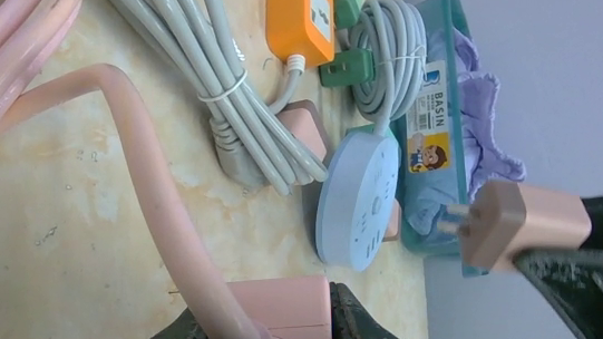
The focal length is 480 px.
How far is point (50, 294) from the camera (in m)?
0.178
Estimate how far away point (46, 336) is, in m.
0.175
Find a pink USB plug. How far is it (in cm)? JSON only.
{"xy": [522, 216], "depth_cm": 21.2}
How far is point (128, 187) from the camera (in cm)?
21.6
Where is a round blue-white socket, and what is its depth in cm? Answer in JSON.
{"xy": [357, 192], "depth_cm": 33.5}
